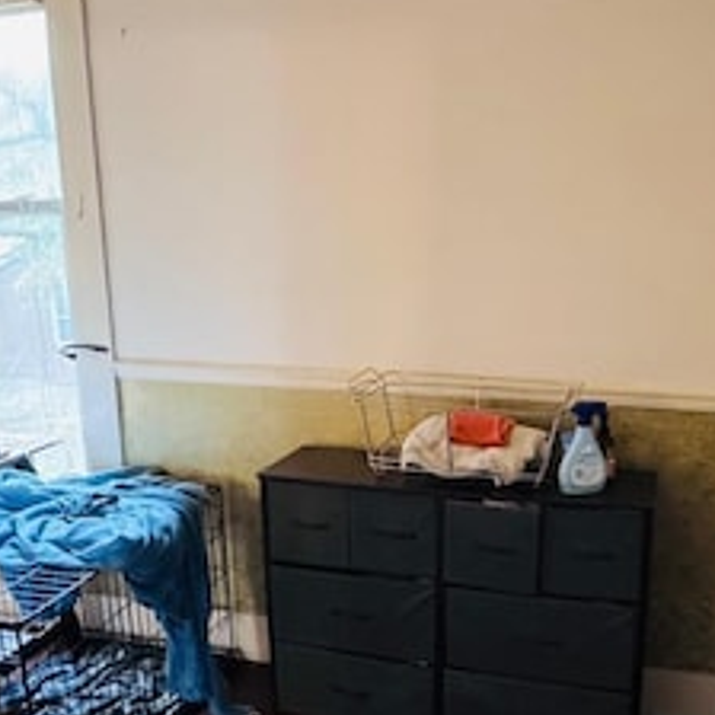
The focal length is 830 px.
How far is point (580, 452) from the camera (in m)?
2.004
